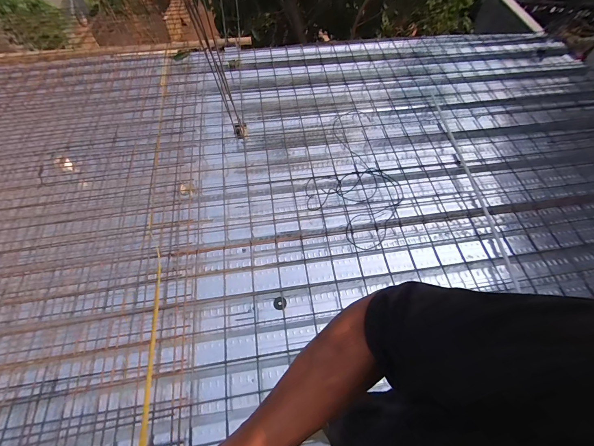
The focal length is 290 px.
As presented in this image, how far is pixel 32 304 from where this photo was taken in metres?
1.54

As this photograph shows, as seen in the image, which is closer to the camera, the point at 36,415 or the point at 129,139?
the point at 36,415

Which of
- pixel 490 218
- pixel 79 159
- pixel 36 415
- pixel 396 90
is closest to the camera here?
pixel 36 415

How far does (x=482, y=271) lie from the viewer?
1656 mm

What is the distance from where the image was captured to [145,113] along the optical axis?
2.29m

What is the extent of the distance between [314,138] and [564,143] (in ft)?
6.06

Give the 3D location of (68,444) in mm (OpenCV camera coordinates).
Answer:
(-950, 919, 1228)

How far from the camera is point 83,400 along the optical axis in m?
1.31

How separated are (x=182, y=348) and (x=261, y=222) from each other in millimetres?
786

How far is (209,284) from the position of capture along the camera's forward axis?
156.2 cm

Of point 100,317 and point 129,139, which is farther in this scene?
point 129,139

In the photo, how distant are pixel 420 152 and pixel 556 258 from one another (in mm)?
1075

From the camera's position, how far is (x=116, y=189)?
1.89m

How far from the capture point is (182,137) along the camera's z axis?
6.996 feet

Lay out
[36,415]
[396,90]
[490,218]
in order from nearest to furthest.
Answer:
[36,415], [490,218], [396,90]

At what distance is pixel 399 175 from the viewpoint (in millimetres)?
1963

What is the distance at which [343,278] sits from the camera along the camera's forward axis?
1.56 meters

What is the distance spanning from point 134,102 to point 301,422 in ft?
9.10

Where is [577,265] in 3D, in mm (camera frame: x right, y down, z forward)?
(1670, 251, 1674)

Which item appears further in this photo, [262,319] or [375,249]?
[375,249]

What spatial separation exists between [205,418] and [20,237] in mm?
1532

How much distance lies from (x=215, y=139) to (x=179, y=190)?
0.56 metres

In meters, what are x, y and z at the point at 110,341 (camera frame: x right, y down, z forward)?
(-0.904, 0.573, 1.428)
